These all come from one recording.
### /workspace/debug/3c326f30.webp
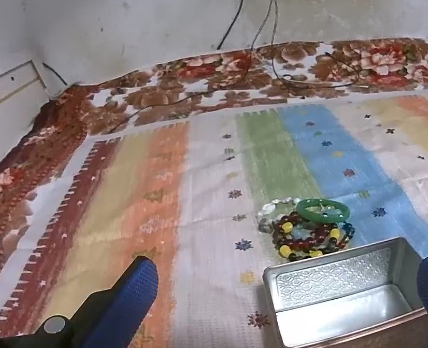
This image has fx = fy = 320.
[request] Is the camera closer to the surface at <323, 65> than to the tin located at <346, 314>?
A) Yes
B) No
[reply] B
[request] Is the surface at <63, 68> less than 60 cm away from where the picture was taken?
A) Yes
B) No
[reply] B
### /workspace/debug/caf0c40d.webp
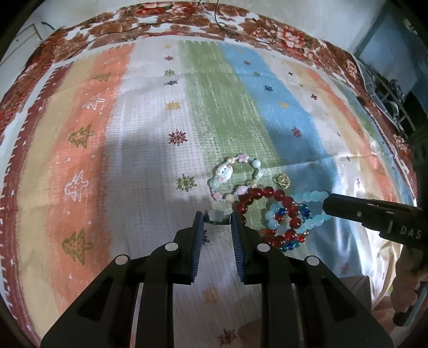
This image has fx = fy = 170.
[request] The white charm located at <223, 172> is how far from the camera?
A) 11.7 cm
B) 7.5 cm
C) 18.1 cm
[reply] C
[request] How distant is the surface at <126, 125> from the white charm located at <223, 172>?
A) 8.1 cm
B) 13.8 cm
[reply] B
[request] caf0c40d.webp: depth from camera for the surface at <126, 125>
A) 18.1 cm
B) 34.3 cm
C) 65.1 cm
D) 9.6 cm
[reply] A
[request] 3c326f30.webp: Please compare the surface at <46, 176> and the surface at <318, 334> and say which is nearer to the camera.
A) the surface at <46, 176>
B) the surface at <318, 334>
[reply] B
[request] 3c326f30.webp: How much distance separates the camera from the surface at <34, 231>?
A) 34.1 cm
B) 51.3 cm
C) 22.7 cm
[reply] B
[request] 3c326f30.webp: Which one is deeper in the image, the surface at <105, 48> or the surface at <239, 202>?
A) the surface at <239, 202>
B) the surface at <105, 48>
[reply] B
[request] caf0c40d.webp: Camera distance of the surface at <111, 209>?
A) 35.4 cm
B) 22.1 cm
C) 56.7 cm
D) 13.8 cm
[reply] D
